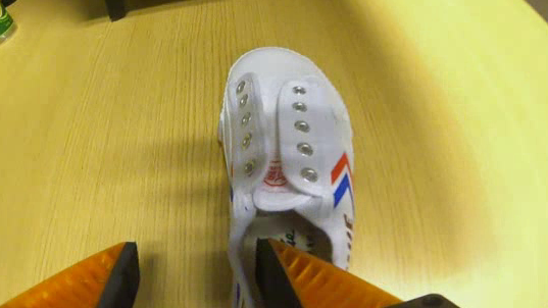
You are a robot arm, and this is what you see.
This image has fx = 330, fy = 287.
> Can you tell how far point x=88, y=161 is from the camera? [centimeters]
Approximately 23.0 cm.
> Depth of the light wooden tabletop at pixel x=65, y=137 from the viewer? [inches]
Approximately 9.6 in.
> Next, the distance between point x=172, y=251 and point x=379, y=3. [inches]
Approximately 12.5 in.
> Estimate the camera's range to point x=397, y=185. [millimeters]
Approximately 211 mm.
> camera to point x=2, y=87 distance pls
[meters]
Approximately 0.283 m.
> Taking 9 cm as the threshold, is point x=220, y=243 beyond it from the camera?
Yes.
